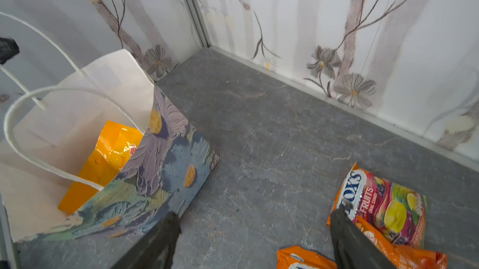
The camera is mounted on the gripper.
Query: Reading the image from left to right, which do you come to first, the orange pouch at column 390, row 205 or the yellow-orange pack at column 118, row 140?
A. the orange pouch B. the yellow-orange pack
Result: B.
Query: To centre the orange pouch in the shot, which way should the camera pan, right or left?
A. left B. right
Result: B.
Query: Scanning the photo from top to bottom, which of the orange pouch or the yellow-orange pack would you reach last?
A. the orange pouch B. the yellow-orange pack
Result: A.
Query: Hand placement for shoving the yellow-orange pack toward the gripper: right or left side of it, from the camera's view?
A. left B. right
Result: A.
